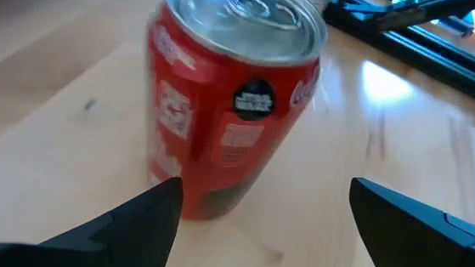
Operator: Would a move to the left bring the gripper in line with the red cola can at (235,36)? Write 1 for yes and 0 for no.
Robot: 1
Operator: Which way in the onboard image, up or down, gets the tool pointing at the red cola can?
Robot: up
